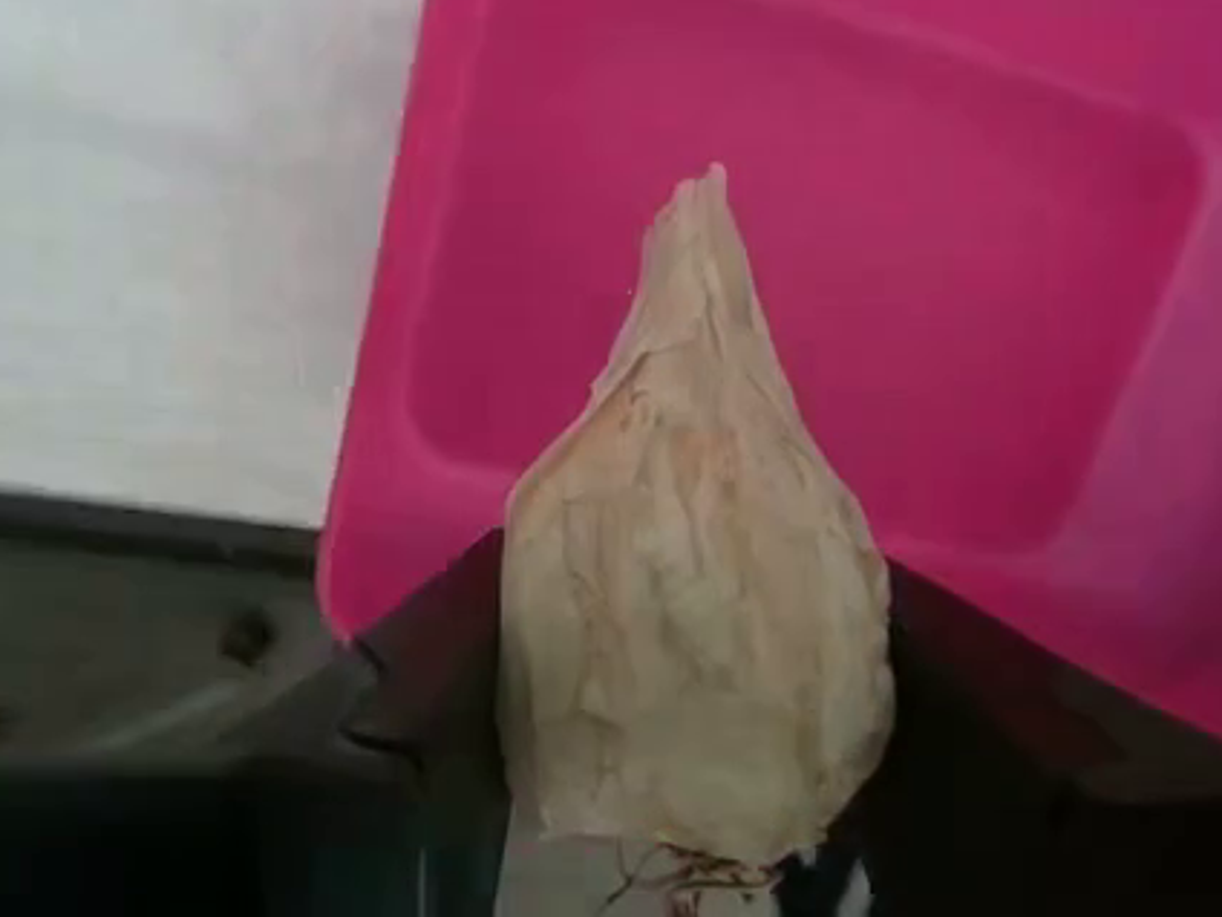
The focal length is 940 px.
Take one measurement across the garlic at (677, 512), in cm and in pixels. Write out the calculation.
Physical size ~ 3.1 cm
Endpoints: (510, 509), (864, 517)
Size in pixels = sqrt((864 - 510)**2 + (517 - 509)**2) = 354 px
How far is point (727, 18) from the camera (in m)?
0.18
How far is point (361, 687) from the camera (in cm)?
6.7
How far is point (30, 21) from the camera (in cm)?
16.1
